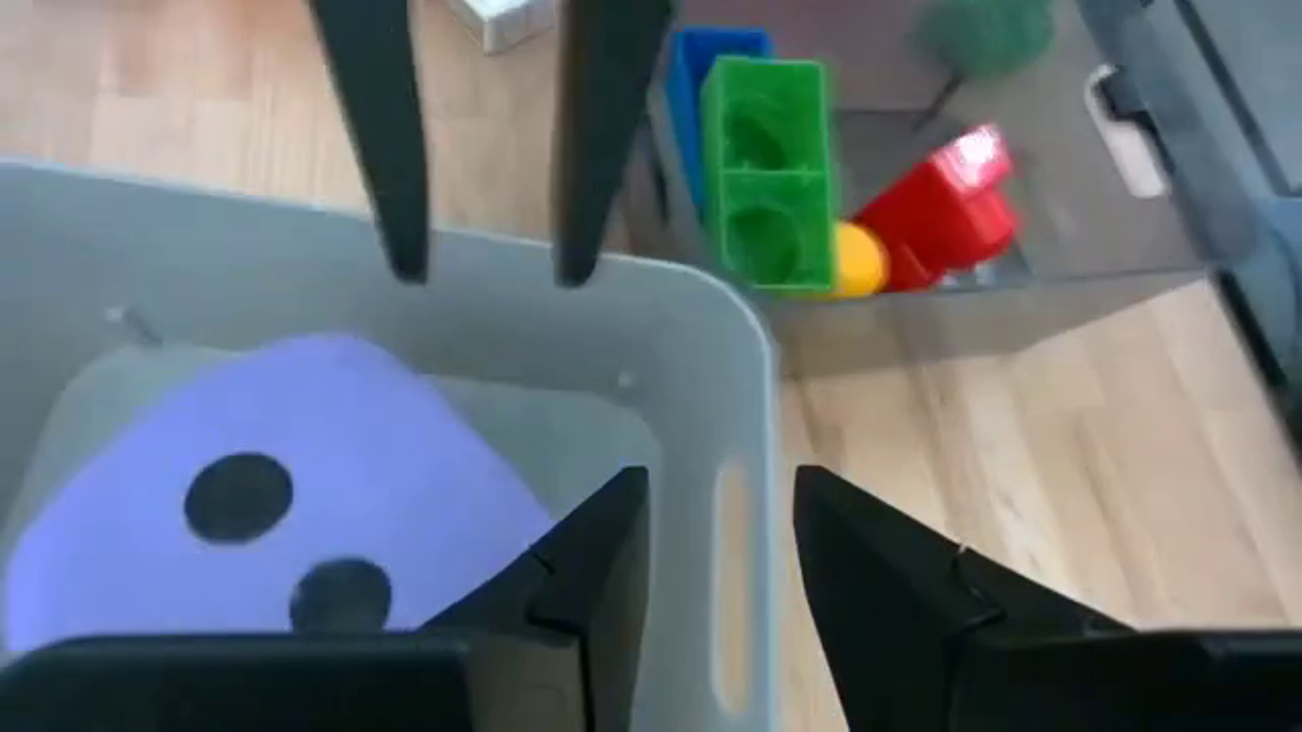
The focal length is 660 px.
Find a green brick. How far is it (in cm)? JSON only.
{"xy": [770, 184], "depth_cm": 17.8}
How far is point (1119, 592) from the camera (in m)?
0.246
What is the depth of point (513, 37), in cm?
26.9
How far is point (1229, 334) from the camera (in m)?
0.307
